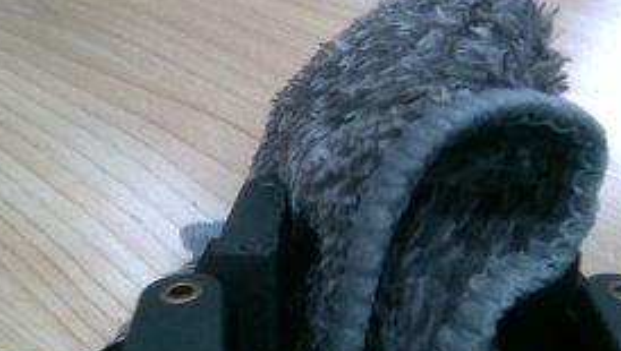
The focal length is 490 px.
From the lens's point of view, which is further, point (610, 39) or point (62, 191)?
point (610, 39)

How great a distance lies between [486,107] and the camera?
0.065m

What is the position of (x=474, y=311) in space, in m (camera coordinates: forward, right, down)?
(0.068, 0.023, 0.019)

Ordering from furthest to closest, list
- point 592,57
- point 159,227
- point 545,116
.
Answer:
point 592,57
point 159,227
point 545,116

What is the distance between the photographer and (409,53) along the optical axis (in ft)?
0.253

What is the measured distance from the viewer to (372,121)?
7.3 cm

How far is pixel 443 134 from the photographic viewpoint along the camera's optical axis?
0.065m

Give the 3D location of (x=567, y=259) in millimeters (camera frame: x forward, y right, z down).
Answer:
(70, 38, 12)

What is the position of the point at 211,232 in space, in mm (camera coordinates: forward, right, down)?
(144, -28, 16)

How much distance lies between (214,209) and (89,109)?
65 millimetres

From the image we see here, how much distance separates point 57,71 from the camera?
0.626 ft

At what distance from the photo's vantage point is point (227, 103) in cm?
18.2

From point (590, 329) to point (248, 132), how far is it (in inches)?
5.06

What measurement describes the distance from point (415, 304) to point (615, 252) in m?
0.106

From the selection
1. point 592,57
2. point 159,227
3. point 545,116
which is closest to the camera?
point 545,116

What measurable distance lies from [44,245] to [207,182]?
0.050 m

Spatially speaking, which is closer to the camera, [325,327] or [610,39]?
[325,327]

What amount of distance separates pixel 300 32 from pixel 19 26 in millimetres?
115

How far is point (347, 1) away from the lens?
22.3 cm

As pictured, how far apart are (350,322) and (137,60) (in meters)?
0.161

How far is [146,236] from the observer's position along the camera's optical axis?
0.482 feet

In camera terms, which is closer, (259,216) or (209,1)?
(259,216)

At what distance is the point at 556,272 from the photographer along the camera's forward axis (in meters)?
0.070
